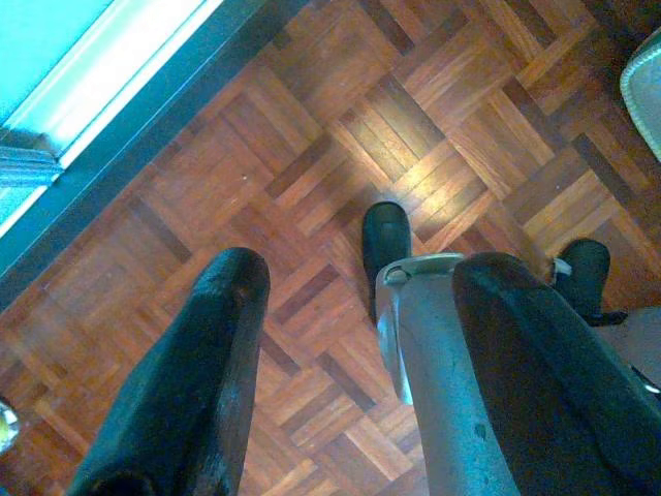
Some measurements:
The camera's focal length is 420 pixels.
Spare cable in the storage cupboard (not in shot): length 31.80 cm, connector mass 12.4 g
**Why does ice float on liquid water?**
Ice is less dense than liquid water because its molecules are spaced further apart in the crystal.

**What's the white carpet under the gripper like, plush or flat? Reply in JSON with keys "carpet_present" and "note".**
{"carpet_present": false, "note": "No white carpet here, the floor is bare brown wood"}

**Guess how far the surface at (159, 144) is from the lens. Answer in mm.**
597

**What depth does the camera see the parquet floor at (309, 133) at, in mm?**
598

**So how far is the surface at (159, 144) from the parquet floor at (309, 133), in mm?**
214

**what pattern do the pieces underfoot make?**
basket-weave style blocks of strips

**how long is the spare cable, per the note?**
31.80 cm

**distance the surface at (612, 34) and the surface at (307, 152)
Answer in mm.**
438

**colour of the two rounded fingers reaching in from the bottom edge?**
black, or very dark

